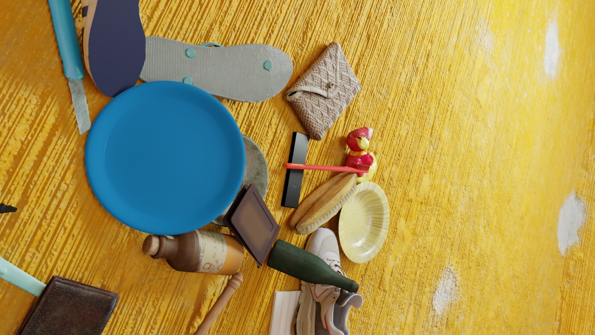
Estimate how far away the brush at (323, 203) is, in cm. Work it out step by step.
Edges: (291, 228), (356, 175)
Physical span parallel to the image plane ~ 17.2 cm
Apparent span = sqrt((356 - 291)**2 + (228 - 175)**2) = 84 px
Focal length ~ 430 px
Distance from the camera = focal length * physical span / apparent span = 430 * 17.2 / 84 = 88.0 cm
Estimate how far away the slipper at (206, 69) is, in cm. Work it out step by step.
Edges: (143, 64), (291, 75)
Physical span parallel to the image plane ~ 24.4 cm
Apparent span = sqrt((291 - 143)**2 + (75 - 64)**2) = 148 px
Distance from the camera = focal length * physical span / apparent span = 430 * 24.4 / 148 = 70.9 cm
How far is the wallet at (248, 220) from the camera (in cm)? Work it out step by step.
Edges: (251, 184), (259, 267)
Physical span parallel to the image plane ~ 14.1 cm
Apparent span = sqrt((259 - 251)**2 + (267 - 184)**2) = 83 px
Distance from the camera = focal length * physical span / apparent span = 430 * 14.1 / 83 = 73.0 cm
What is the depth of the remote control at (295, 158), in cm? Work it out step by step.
Edges: (301, 133), (289, 207)
Physical span parallel to the image plane ~ 15.0 cm
Apparent span = sqrt((301 - 289)**2 + (207 - 133)**2) = 75 px
Distance from the camera = focal length * physical span / apparent span = 430 * 15.0 / 75 = 86.0 cm
